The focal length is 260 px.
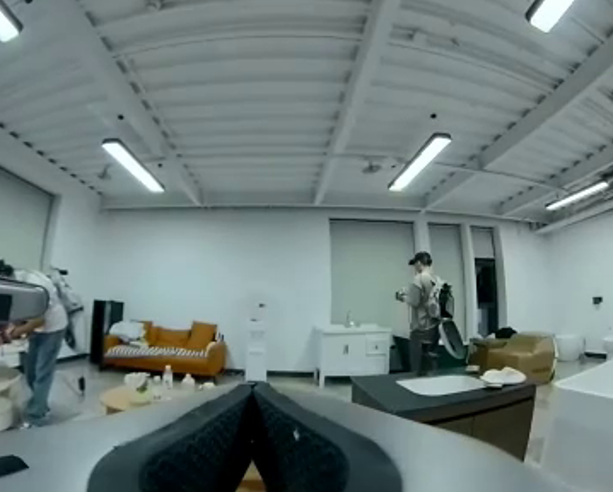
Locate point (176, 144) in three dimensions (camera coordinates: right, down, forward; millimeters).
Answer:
(-1410, -1169, 2553)

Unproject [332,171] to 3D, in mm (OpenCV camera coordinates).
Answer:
(309, -861, 2994)

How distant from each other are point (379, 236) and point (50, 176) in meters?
5.059

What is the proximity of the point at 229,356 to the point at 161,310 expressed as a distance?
129.1 centimetres

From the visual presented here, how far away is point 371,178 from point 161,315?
3.716 m

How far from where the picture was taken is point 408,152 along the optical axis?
9.679 feet

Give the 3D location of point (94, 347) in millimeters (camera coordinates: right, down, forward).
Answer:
(-3086, 1511, 2844)

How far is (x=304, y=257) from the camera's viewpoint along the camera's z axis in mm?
3946

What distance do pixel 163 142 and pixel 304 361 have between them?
342.1 cm

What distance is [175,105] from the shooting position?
6.499ft

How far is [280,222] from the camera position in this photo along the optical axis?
4.022m

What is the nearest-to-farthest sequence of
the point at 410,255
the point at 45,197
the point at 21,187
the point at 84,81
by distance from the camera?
the point at 84,81, the point at 21,187, the point at 45,197, the point at 410,255

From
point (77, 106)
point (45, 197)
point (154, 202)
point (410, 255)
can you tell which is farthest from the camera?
point (410, 255)

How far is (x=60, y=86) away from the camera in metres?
1.396

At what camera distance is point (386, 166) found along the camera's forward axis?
3.269 metres

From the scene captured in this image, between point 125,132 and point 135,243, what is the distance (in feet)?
6.850

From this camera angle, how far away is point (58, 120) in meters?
1.763

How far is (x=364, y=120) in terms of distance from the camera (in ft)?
7.930

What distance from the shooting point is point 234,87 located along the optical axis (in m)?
1.906

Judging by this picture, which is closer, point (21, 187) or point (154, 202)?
point (21, 187)

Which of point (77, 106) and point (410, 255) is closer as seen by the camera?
point (77, 106)

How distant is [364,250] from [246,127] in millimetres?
2627
